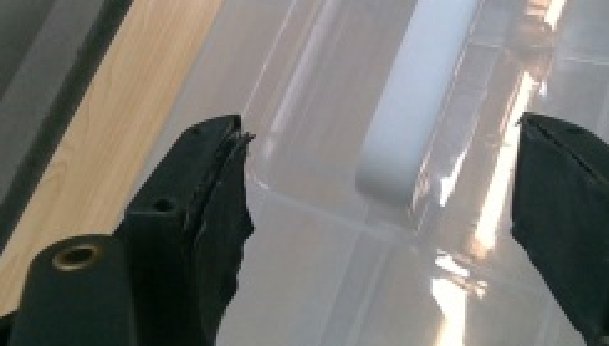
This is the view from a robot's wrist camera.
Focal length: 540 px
please estimate depth for the spot at pixel [451, 245]
Tell me briefly. I'd estimate 12 inches.
The spot at pixel [379, 58] — depth? Tell me briefly. Roughly 14 inches.
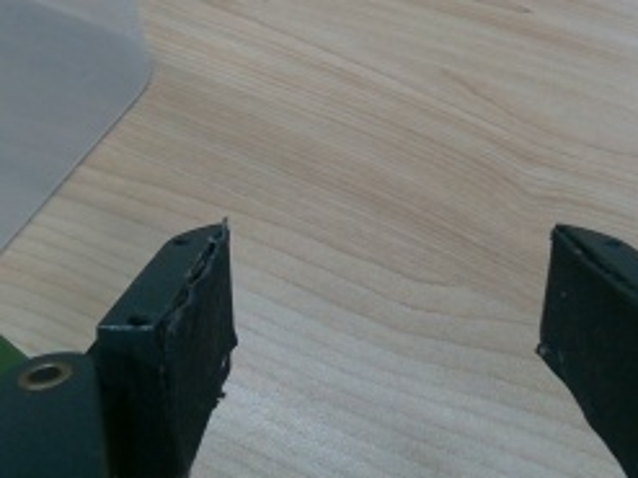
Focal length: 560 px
please estimate depth for the spot at pixel [130, 228]
Tell me briefly. I'd estimate 8 inches.
The spot at pixel [590, 215] — depth? Tell me briefly. Roughly 8 inches.
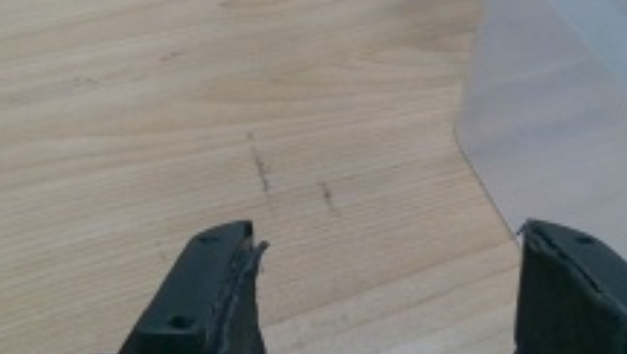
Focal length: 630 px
please estimate depth for the spot at pixel [271, 219]
Tell me briefly. I'd estimate 9 inches.
The spot at pixel [161, 50] — depth? Tell me briefly. Roughly 11 inches.
